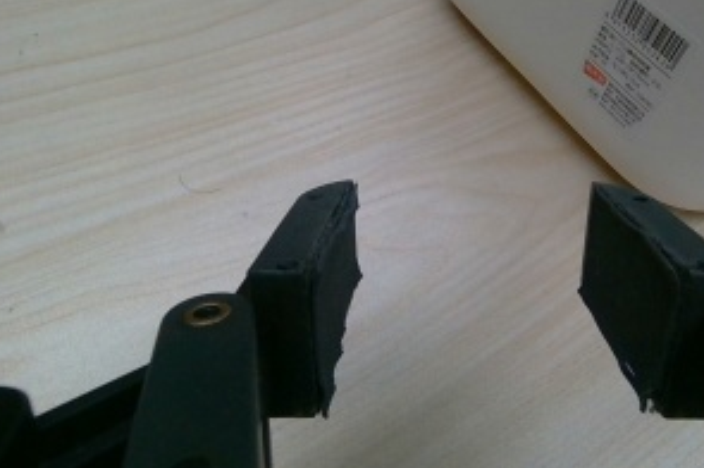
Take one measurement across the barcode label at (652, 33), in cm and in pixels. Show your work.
True size ≈ 2.3 cm
Edge pixels: (616, 4), (681, 57)
Size in pixels = sqrt((681 - 616)^2 + (57 - 4)^2) = 84 px
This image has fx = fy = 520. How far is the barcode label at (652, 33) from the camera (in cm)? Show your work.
Distance from the camera = focal length * true size / size in pixels = 520 * 2.3 / 84 = 14.2 cm
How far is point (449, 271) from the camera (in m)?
0.16
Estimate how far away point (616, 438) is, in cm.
13.6
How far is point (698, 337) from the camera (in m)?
0.07
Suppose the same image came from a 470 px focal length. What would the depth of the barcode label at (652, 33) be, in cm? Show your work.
Distance from the camera = focal length * true size / size in pixels = 470 * 2.3 / 84 = 12.9 cm
